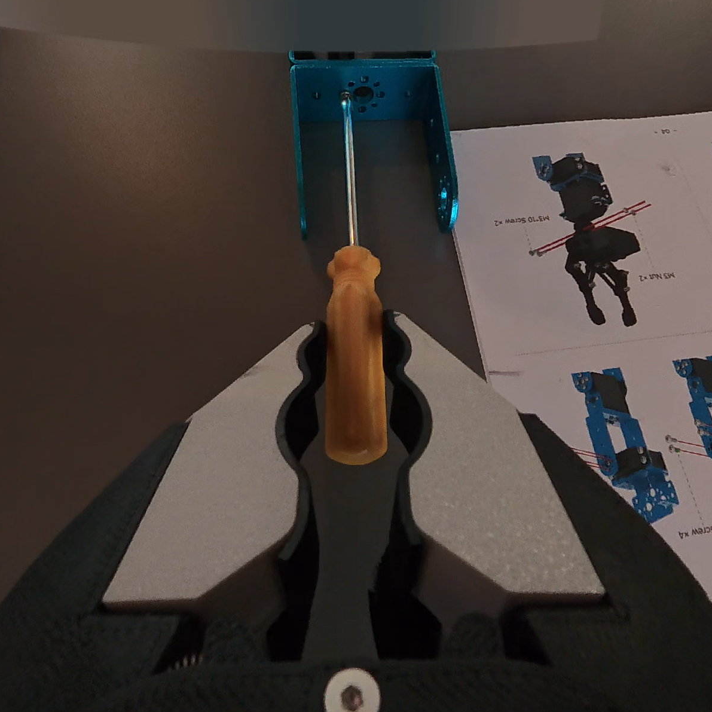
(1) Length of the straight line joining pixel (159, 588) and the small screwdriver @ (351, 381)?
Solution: approx. 7.7 cm
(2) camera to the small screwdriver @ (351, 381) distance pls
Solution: approx. 13.4 cm
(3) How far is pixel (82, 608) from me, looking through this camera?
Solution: approx. 6.2 cm
